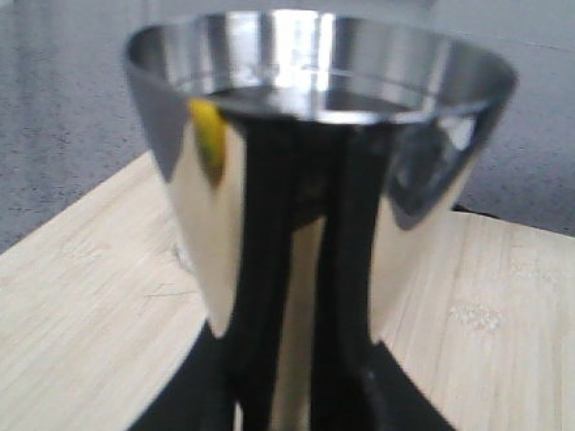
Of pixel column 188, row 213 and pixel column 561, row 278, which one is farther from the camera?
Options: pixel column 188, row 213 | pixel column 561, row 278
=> pixel column 561, row 278
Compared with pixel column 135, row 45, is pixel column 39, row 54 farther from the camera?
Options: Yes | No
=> Yes
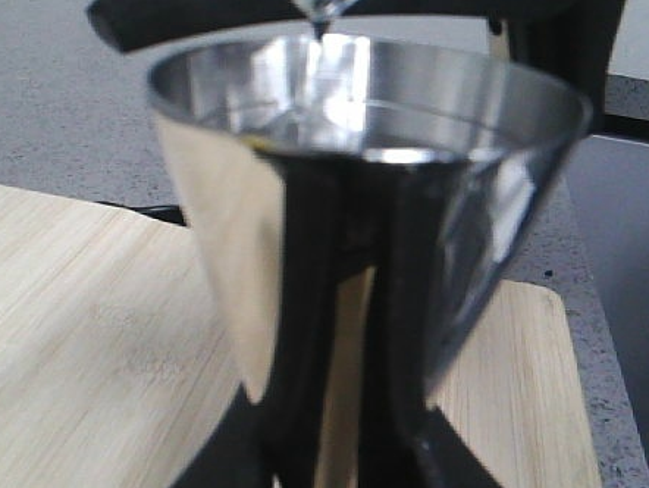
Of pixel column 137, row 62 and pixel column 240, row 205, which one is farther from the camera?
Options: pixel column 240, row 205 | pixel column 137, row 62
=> pixel column 137, row 62
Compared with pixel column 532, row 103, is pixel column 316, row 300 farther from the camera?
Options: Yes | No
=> No
